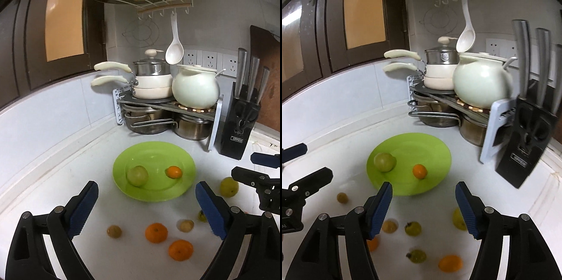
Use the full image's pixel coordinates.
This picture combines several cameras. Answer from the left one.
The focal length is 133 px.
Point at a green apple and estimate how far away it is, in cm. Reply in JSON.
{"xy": [137, 175], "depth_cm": 29.0}
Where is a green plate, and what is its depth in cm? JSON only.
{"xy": [157, 191], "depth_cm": 29.0}
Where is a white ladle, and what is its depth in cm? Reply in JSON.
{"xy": [174, 52], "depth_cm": 37.6}
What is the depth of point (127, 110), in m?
0.478
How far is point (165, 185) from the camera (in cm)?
31.1
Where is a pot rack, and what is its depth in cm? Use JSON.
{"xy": [165, 105], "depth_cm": 41.5}
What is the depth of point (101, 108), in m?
0.500
